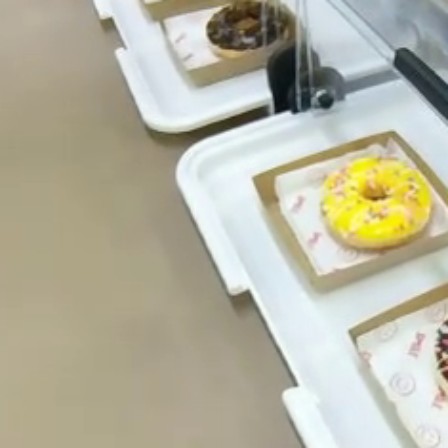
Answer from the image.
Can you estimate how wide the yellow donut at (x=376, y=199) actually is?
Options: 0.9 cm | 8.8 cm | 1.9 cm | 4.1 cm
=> 8.8 cm
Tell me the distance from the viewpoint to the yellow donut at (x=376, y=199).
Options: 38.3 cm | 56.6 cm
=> 56.6 cm
